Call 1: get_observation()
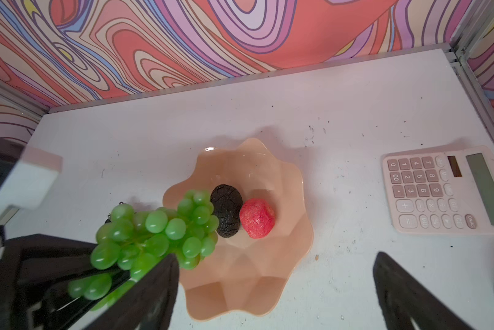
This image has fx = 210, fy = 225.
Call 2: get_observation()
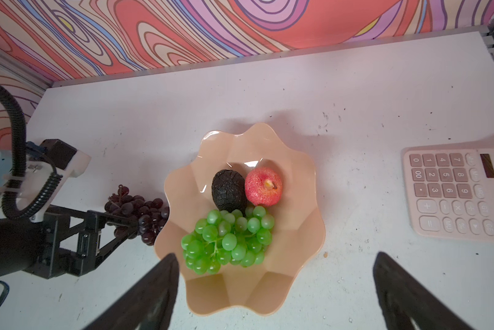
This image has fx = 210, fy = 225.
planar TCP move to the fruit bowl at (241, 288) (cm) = left by 5.0; down by 20.5
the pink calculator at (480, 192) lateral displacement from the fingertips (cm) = right by 29.0
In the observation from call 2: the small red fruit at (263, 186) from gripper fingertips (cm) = 22.5
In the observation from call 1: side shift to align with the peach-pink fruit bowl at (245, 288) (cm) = left by 4.9
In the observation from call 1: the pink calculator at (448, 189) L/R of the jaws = right
